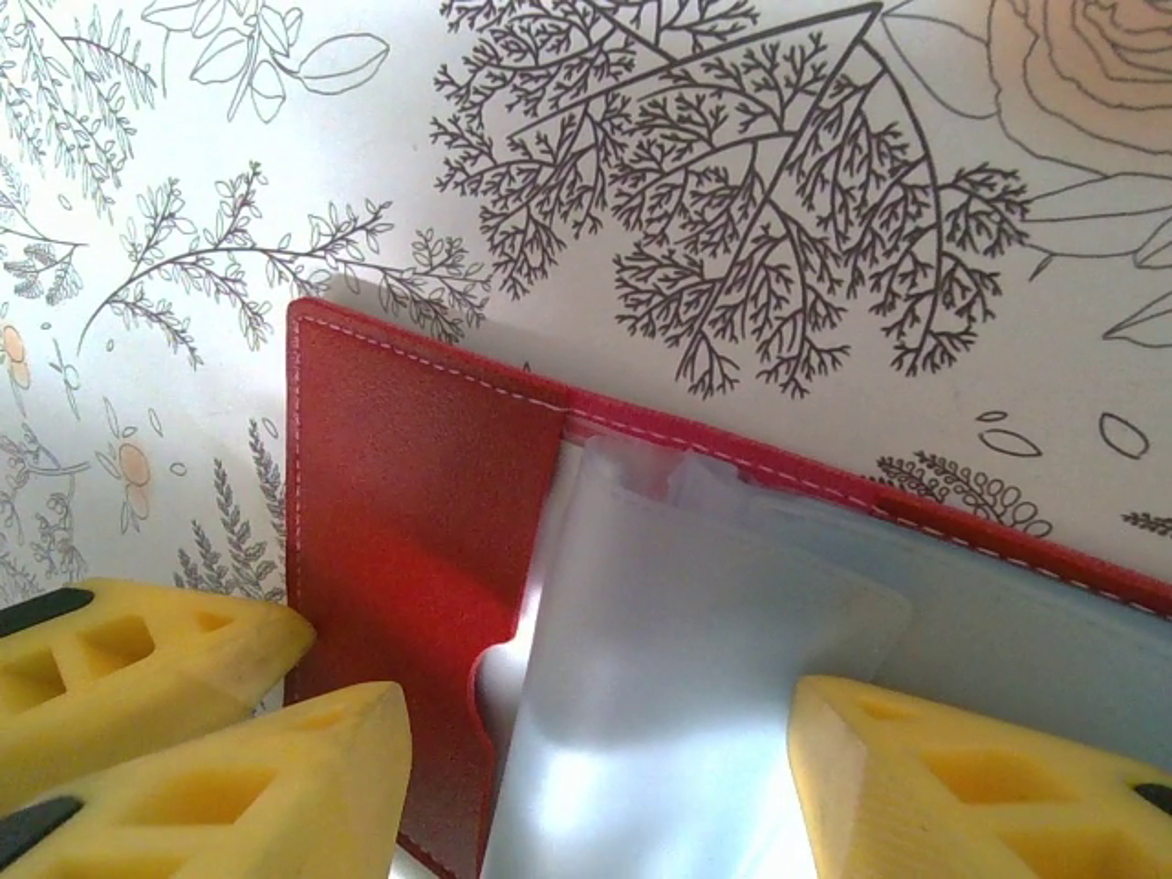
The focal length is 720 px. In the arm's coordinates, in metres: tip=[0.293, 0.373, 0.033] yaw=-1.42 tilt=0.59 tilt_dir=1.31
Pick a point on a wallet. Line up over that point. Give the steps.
Wallet: at (715, 566)
Going straight down, the gripper lands at: (632, 679)
Offset right in the picture ≈ 0.011 m
Offset up in the picture ≈ 0.019 m
Picture right, in the arm's axes = (cos(yaw), sin(yaw)) = (cos(-1.42), sin(-1.42)) = (0.150, -0.989)
Picture up, in the arm's axes = (-sin(yaw), cos(yaw)) = (0.989, 0.150)
Move = offset right * picture right + offset up * picture up = 0.011 * (0.150, -0.989) + 0.019 * (0.989, 0.150) = (0.020, -0.008) m
New position = tip + move = (0.293, 0.373) + (0.020, -0.008) = (0.313, 0.365) m
Length of the move = sqrt(0.020^2 + (-0.008)^2) = 0.022 m
Already lined up (within 0.02 m)? 0.022 >= 0.02, so no
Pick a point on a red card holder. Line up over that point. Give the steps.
Red card holder: at (425, 444)
Going straight down, the gripper lands at: (632, 679)
Offset right in the picture ≈ -0.038 m
Offset up in the picture ≈ 0.030 m
Picture right, in the arm's axes = (cos(yaw), sin(yaw)) = (cos(-1.42), sin(-1.42)) = (0.150, -0.989)
Picture up, in the arm's axes = (-sin(yaw), cos(yaw)) = (0.989, 0.150)
Move = offset right * picture right + offset up * picture up = -0.038 * (0.150, -0.989) + 0.030 * (0.989, 0.150) = (0.024, 0.042) m
New position = tip + move = (0.293, 0.373) + (0.024, 0.042) = (0.317, 0.415) m
Length of the move = sqrt(0.024^2 + 0.042^2) = 0.048 m
Already lined up (within 0.02 m)? 0.048 >= 0.02, so no
